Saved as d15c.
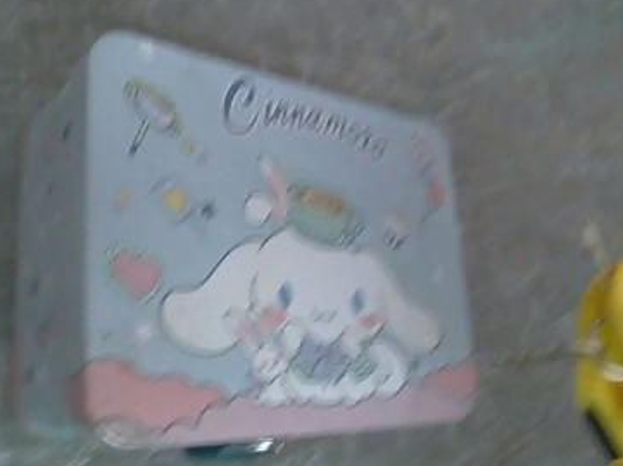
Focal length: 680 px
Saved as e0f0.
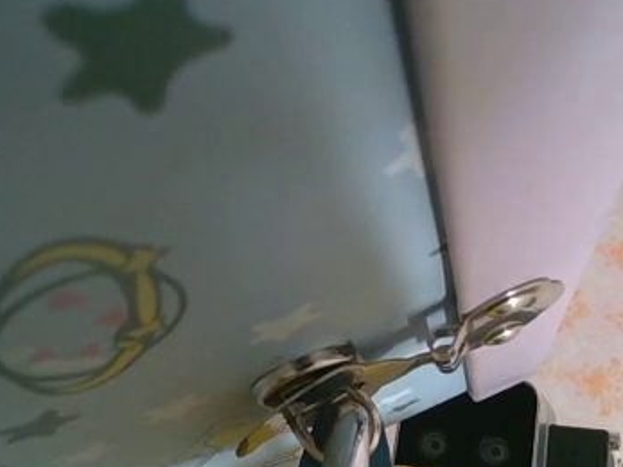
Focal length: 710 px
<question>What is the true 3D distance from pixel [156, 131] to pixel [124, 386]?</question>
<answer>~1.3 inches</answer>
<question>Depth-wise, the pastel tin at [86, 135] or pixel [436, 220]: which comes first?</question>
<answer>the pastel tin at [86, 135]</answer>
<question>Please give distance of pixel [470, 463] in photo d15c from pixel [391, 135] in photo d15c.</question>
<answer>~8.1 inches</answer>
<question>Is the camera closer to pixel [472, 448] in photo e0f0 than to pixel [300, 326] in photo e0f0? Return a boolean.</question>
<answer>false</answer>
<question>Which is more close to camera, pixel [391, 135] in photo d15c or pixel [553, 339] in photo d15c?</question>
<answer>pixel [391, 135] in photo d15c</answer>
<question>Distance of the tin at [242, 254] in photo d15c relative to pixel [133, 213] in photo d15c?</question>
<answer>~1.6 inches</answer>
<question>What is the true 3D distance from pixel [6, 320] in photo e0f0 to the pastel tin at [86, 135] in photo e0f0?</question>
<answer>~0.7 inches</answer>
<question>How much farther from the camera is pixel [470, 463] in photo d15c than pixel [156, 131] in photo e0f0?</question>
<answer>13.7 inches</answer>
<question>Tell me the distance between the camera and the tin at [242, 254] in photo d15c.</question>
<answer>~8.9 inches</answer>
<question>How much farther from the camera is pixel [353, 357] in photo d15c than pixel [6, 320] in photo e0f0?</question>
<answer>7.8 inches</answer>
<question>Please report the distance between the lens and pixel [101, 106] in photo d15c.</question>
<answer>~7.9 inches</answer>
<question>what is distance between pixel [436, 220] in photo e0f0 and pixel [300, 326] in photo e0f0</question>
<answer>~0.7 inches</answer>
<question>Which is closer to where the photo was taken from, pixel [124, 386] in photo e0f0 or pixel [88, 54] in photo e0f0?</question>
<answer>pixel [88, 54] in photo e0f0</answer>
